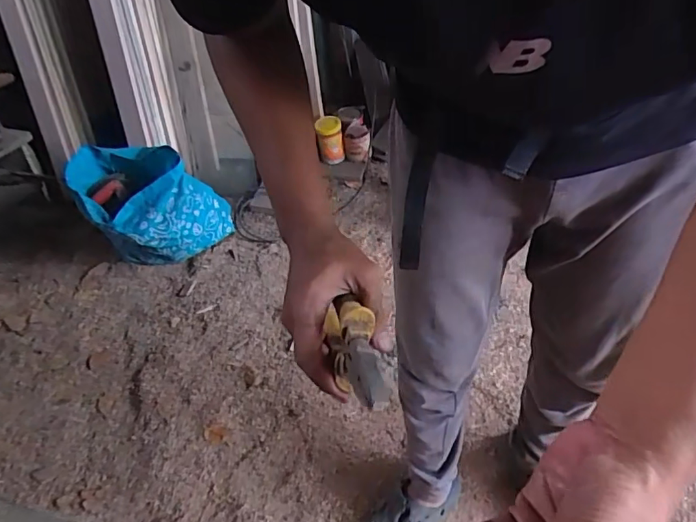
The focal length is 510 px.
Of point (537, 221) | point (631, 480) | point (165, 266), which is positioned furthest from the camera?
point (165, 266)

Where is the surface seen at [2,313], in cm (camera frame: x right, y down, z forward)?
(-100.9, 15.4, 147.6)

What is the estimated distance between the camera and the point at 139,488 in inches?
43.40

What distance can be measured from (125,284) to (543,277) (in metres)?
1.301

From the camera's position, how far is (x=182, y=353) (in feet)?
4.481

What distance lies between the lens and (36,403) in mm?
1267

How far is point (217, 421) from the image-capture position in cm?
120.4

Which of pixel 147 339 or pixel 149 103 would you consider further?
pixel 149 103

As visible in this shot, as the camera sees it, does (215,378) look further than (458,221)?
Yes

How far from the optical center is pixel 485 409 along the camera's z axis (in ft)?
3.955

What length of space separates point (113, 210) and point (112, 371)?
45.8 centimetres

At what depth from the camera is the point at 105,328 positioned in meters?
1.448

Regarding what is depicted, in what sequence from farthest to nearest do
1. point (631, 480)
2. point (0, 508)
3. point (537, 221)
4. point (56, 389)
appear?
point (56, 389) > point (0, 508) > point (537, 221) > point (631, 480)

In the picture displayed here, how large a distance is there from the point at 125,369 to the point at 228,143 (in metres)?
0.848

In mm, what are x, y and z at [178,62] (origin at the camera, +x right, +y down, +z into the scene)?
(-577, -674, 1721)

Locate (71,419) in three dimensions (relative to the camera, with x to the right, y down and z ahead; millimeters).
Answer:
(-672, 386, 1230)

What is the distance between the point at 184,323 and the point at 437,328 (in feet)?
3.147

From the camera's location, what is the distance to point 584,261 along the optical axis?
2.089ft

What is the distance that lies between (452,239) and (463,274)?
5.8 cm

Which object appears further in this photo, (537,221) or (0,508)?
(0,508)

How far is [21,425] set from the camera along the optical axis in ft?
4.005

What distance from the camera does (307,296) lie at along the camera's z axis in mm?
394

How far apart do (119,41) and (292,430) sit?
1.237 metres
